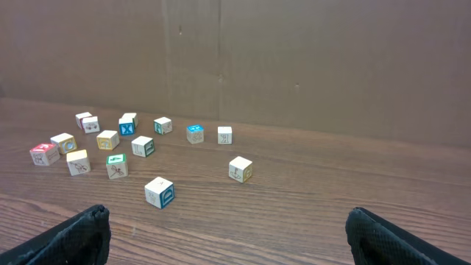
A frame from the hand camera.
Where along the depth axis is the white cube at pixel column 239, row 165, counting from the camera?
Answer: 405 millimeters
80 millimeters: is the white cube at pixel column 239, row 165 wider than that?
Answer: no
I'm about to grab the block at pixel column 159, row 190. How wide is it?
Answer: 44 millimeters
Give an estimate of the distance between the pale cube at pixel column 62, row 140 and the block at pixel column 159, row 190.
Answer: 269 millimeters
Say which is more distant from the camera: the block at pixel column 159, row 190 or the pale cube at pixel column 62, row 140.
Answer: the pale cube
